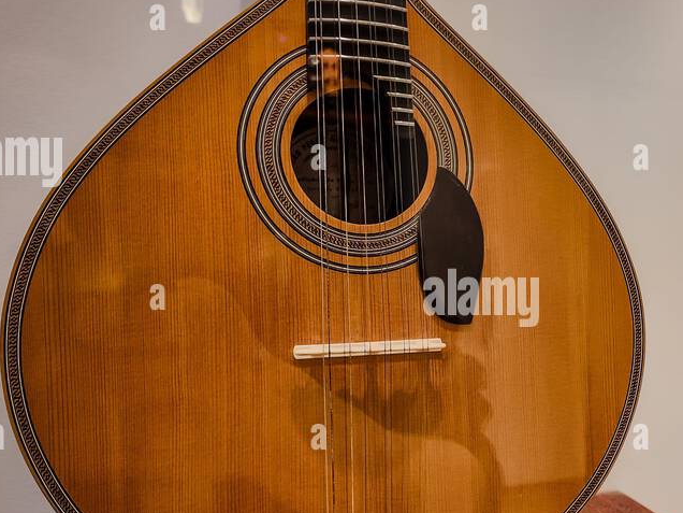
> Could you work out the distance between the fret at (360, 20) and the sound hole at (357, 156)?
7.1 centimetres
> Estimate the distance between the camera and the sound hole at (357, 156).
52.5 centimetres
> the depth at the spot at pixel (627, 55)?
76.1 centimetres
